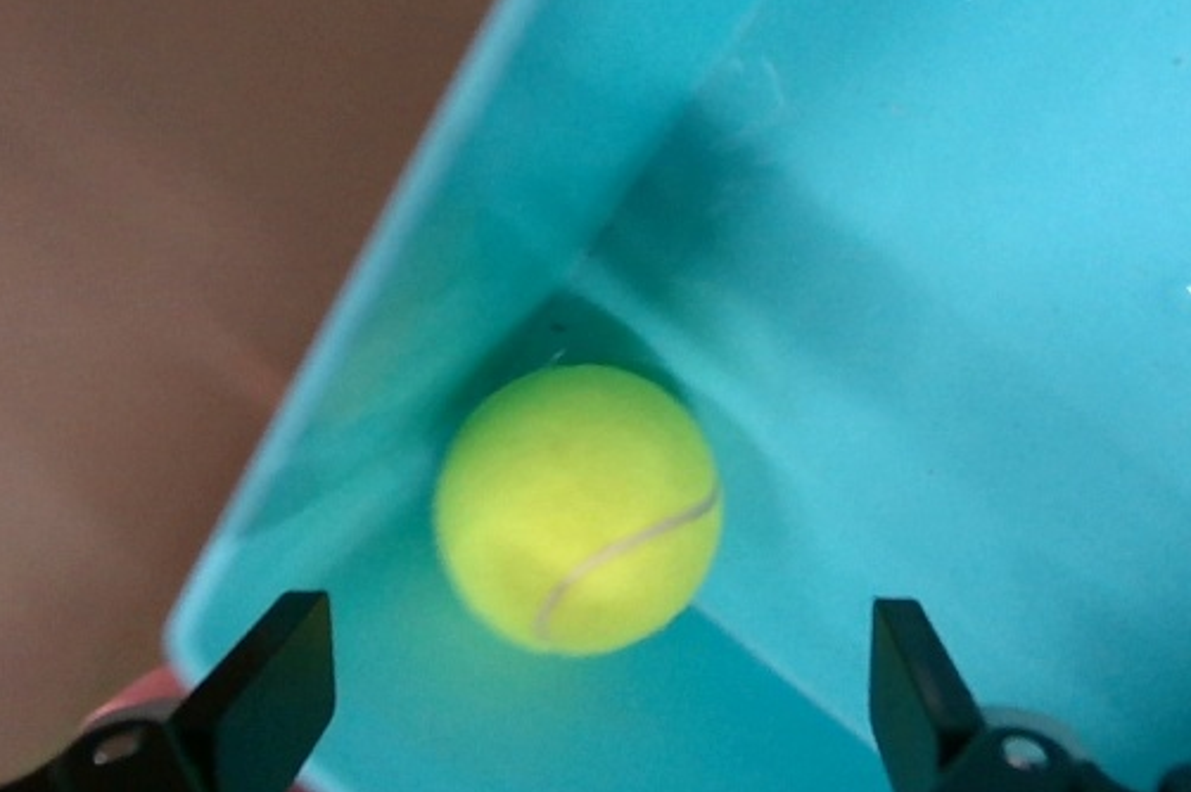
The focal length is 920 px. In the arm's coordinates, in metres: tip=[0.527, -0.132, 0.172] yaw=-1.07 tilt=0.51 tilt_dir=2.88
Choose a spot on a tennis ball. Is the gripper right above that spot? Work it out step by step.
Tennis ball: pixel (577, 499)
Where the gripper would land: (766, 333)
Error right in the image ≈ -0.026 m
Error up in the image ≈ -0.012 m
Image right, in the arm's axes = (cos(yaw), sin(yaw)) = (cos(-1.07), sin(-1.07)) = (0.480, -0.877)
Image up, in the arm's axes = (-sin(yaw), cos(yaw)) = (0.877, 0.480)
Move = error right · image right + error up · image up = -0.026 · (0.480, -0.877) + (-0.012) · (0.877, 0.480) = (-0.023, 0.017) m
Goal = tip + move = (0.527, -0.132) + (-0.023, 0.017) = (0.504, -0.115) m
Length of the move = √((-0.023)² + 0.017²) = 0.029 m
Lined up (within 0.02 m)? 0.029 ≥ 0.02, so no
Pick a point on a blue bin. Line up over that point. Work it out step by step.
Blue bin: pixel (931, 100)
Where the gripper would land: (766, 333)
Error right in the image ≈ 0.035 m
Error up in the image ≈ 0.066 m
Image right, in the arm's axes = (cos(yaw), sin(yaw)) = (cos(-1.07), sin(-1.07)) = (0.480, -0.877)
Image up, in the arm's axes = (-sin(yaw), cos(yaw)) = (0.877, 0.480)
Move = error right · image right + error up · image up = 0.035 · (0.480, -0.877) + 0.066 · (0.877, 0.480) = (0.075, 0.001) m
Goal = tip + move = (0.527, -0.132) + (0.075, 0.001) = (0.602, -0.131) m
Length of the move = √(0.075² + 0.001²) = 0.075 m
Lined up to begin with (within 0.02 m)? 0.075 ≥ 0.02, so no
